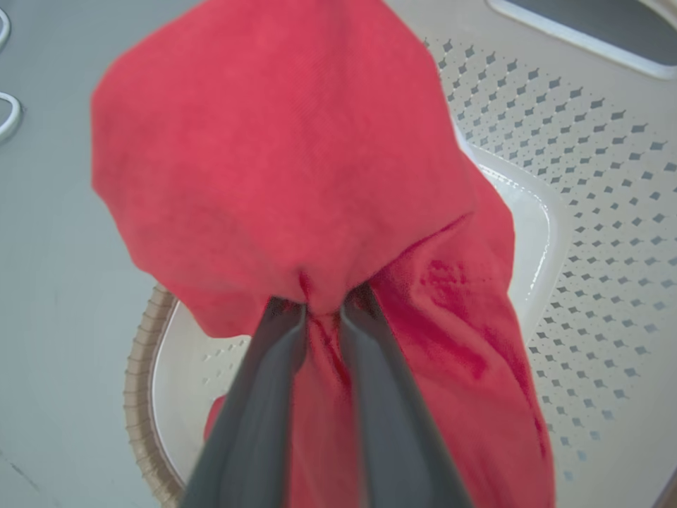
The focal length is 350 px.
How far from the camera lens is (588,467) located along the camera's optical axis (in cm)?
16.4

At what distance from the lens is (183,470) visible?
0.161 metres

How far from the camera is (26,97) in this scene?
1.216ft

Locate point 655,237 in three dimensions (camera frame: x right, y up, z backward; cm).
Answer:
(17.7, 0.9, -18.9)

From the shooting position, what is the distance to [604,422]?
0.171 meters

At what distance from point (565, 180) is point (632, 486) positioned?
19.5 cm

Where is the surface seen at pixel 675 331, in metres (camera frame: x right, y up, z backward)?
(0.157, -0.036, -0.157)

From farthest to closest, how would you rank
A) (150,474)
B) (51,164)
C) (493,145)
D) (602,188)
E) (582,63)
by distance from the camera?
(51,164), (493,145), (602,188), (582,63), (150,474)

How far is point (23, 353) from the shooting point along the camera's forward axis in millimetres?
361

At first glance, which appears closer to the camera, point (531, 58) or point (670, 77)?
point (670, 77)

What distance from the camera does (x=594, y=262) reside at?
230 millimetres

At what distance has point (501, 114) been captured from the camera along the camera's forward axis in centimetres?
23.8

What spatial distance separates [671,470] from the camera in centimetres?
13.0

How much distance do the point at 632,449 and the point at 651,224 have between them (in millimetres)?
122

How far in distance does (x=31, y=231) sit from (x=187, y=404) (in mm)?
332

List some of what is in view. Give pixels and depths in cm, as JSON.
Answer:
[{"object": "basket", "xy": [623, 211], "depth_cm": 21.5}]

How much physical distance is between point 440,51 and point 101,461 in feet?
1.554

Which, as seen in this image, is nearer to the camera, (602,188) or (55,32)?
(602,188)
